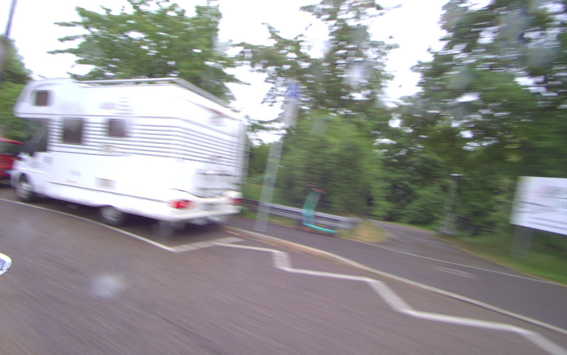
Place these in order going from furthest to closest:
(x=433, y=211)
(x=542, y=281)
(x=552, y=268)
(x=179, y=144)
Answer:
(x=433, y=211), (x=552, y=268), (x=542, y=281), (x=179, y=144)

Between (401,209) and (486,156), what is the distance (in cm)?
1416

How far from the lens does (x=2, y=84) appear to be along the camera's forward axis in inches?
508

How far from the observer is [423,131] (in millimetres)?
10795

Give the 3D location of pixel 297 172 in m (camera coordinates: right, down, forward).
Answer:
(0.39, -0.41, 9.17)

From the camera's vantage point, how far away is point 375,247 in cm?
715

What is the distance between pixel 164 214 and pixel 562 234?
28.9 ft

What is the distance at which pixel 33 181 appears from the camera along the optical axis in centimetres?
711

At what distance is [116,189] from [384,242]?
714 cm

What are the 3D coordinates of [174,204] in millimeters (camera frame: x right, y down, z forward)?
(-2013, 333, 5302)

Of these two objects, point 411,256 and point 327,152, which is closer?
point 411,256

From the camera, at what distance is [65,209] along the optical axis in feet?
23.6

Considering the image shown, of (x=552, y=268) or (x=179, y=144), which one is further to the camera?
(x=552, y=268)

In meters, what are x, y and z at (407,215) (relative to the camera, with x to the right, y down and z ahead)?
(10.59, 2.48, 25.21)

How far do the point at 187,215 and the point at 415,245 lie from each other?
22.3 feet

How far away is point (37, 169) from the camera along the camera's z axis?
280 inches

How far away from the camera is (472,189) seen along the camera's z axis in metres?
28.0

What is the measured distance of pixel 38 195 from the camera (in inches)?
298

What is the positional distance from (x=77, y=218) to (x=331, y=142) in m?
6.48

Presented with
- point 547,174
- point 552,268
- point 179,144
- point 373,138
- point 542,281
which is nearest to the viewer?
point 179,144

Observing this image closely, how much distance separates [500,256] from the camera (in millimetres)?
8536

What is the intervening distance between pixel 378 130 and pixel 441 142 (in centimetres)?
291

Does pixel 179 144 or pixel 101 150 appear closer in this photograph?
pixel 179 144
